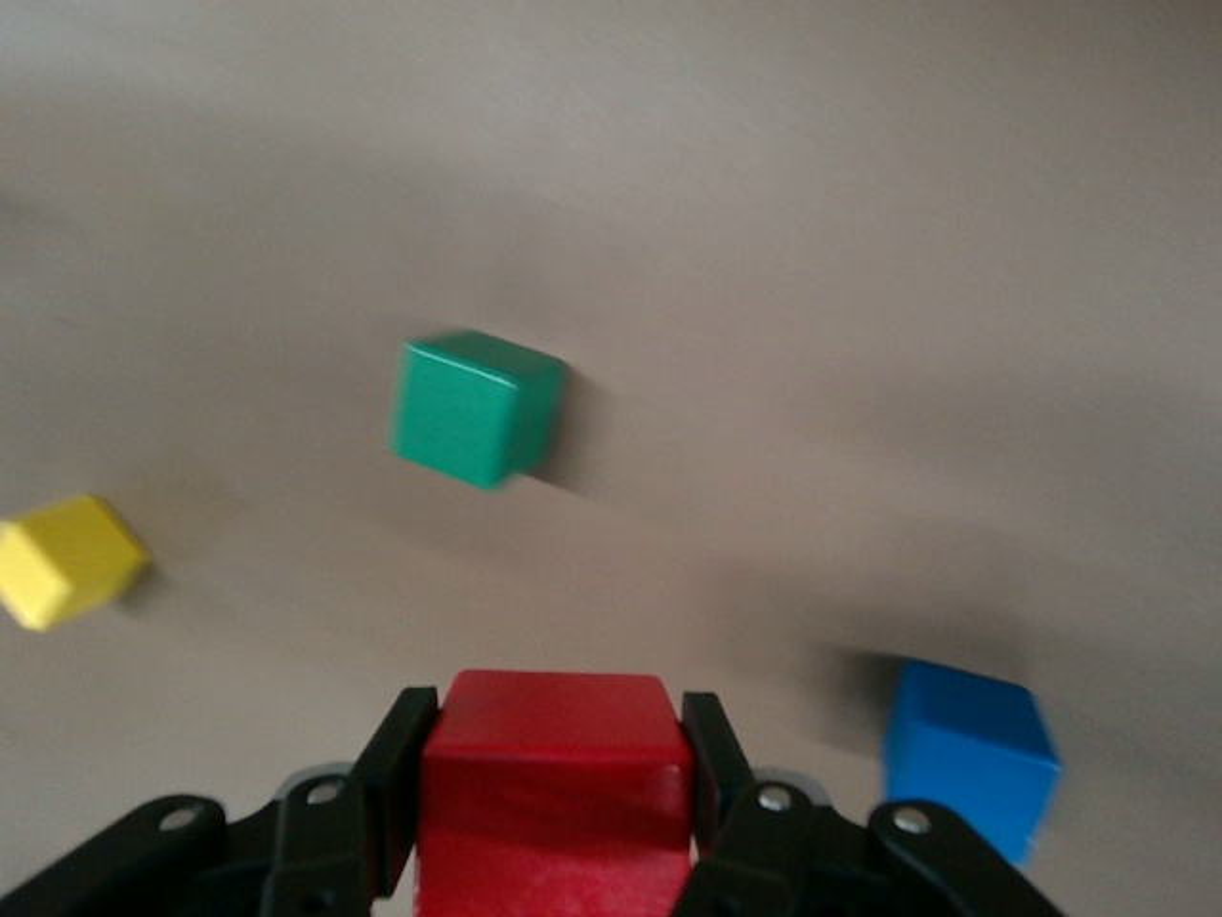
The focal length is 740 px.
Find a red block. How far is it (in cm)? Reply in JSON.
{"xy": [554, 774], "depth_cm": 13.5}
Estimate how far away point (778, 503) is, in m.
0.310
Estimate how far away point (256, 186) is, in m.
0.346
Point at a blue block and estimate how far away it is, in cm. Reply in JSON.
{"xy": [969, 749], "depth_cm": 26.6}
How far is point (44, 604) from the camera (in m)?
0.394
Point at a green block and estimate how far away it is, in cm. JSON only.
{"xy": [478, 402], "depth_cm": 28.1}
